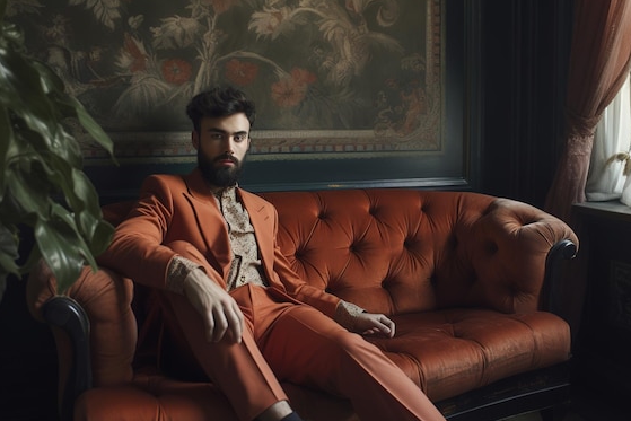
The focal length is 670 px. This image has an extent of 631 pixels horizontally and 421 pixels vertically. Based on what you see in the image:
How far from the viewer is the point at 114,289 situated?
1.57 m

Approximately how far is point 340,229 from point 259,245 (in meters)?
0.42

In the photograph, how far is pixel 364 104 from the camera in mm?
2561

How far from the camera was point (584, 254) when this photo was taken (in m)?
2.47

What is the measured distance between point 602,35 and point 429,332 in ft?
4.01

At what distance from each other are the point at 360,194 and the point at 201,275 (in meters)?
0.98

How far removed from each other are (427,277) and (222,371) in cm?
104

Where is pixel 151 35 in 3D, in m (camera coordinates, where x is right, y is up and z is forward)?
(-0.54, 0.58, 2.21)

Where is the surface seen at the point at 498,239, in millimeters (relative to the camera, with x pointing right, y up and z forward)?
(597, -96, 2185)

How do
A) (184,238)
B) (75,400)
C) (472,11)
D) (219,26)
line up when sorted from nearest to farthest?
(75,400) < (184,238) < (219,26) < (472,11)

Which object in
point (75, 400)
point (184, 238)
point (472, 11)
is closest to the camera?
point (75, 400)

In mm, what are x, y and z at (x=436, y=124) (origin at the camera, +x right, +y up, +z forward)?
(487, 346, 2695)

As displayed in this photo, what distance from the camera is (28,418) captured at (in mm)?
2123

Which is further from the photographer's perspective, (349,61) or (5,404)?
(349,61)

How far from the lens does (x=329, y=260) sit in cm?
223

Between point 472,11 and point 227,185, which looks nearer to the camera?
point 227,185

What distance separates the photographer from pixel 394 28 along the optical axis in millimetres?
2584

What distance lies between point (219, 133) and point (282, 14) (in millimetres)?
663

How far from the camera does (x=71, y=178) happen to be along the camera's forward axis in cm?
103

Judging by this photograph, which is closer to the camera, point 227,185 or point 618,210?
point 227,185

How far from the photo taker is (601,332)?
2.52 metres

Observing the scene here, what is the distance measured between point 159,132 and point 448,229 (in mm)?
1058

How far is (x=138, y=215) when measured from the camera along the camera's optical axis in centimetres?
180
